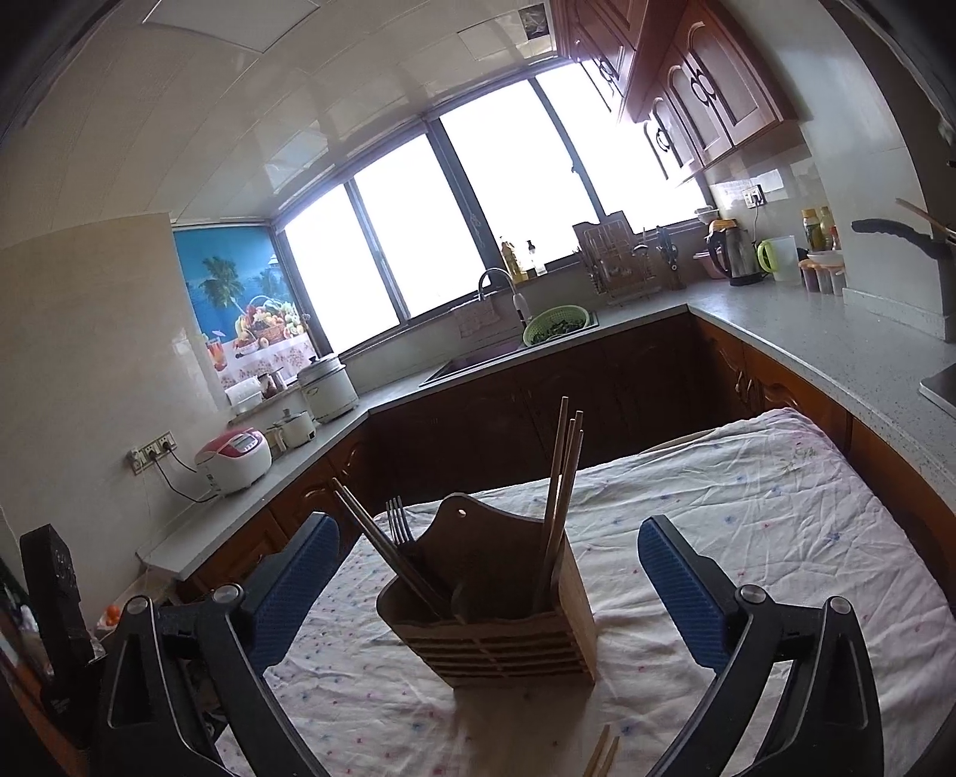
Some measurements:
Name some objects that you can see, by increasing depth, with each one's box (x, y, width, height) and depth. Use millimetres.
- wooden chopstick: [332, 478, 119, 140], 267 mm
- wooden utensil holder: [376, 494, 220, 193], 272 mm
- metal fork: [386, 497, 29, 55], 300 mm
- electric kettle: [707, 219, 58, 67], 1053 mm
- red and white rice cooker: [194, 428, 78, 66], 1089 mm
- green plastic basket: [523, 305, 67, 42], 1563 mm

